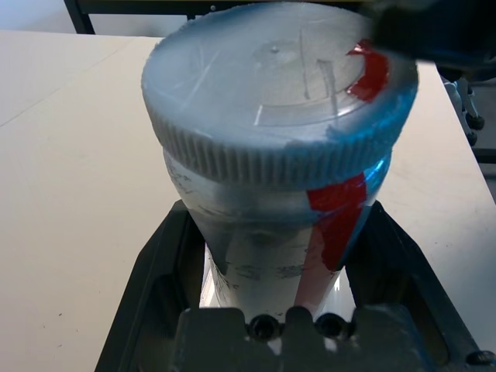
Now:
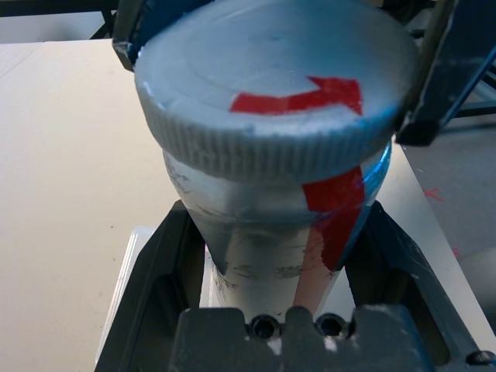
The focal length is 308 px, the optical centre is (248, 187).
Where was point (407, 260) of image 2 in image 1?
on the gripper
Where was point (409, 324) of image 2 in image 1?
on the gripper
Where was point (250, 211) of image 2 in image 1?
on the gripper
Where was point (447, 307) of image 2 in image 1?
on the gripper
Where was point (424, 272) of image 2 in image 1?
on the gripper
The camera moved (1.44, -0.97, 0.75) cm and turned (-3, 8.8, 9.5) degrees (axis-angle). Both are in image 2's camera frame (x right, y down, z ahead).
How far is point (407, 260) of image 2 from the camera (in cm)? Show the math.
Same point in image 1: it moves with the camera, so can't triangulate
Estimated depth: about 7.8 cm
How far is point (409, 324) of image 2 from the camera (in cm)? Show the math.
Same point in image 1: it moves with the camera, so can't triangulate
Estimated depth: about 5.9 cm
